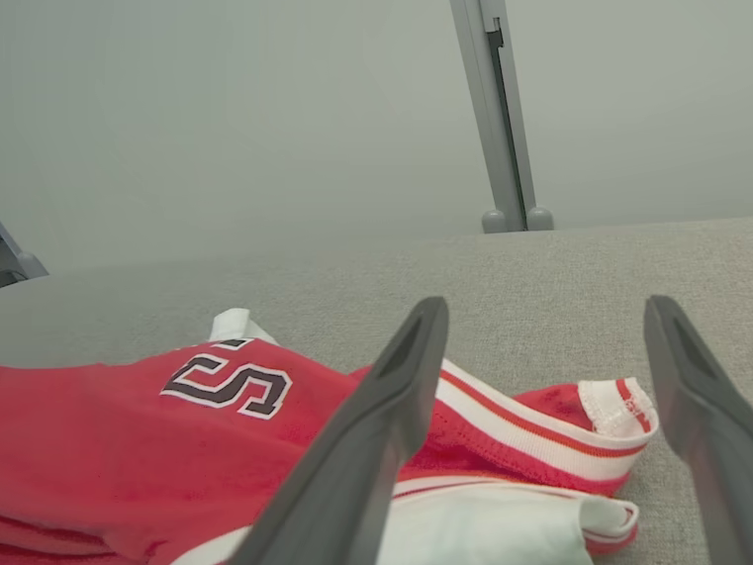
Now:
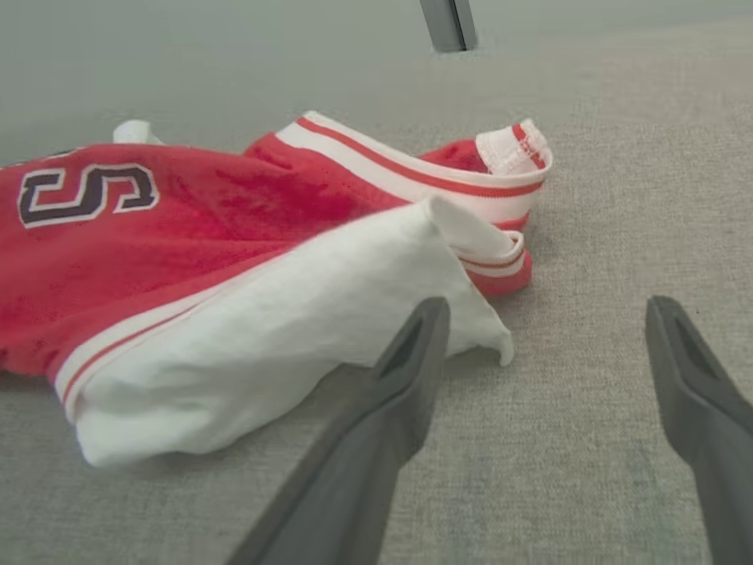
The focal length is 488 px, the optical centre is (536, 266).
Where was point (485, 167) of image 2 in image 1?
[589, 421]
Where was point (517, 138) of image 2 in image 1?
[622, 396]
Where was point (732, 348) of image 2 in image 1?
out of view
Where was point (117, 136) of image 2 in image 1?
[221, 319]
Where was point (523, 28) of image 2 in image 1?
[577, 192]
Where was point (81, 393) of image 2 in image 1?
out of view
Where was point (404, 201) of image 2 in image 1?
[511, 451]
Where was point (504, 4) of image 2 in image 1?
[561, 172]
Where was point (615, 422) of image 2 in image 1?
out of view
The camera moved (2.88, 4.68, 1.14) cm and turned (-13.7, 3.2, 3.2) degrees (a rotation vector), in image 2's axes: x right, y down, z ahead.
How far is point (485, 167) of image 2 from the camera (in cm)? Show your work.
Match in image 1: (589, 421)
Lens distortion: small
Without the rotation = (589, 421) rotated by (13.7, -3.2, -3.2) degrees = (565, 297)
Shift in y = 297 - 167 = 130 px
Pixels from centre = 297 - 266 = 31 px
Depth = (focal length * move down - pixels from centre * move ahead) / shift = (488 * 4.68 - 31 * 1.14) / 130 = (2283.84 - 35.34) / 130 = 2248.5 / 130 = 17.3 cm
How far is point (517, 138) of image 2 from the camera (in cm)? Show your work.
Match in image 1: (622, 396)
Lens distortion: small
Without the rotation = (622, 396) rotated by (13.7, -3.2, -3.2) degrees = (595, 272)
Shift in y = 272 - 138 = 134 px
Pixels from centre = 272 - 266 = 6 px
Depth = (focal length * move down - pixels from centre * move ahead) / shift = (488 * 4.68 - 6 * 1.14) / 134 = (2283.84 - 6.84) / 134 = 2277 / 134 = 17.0 cm
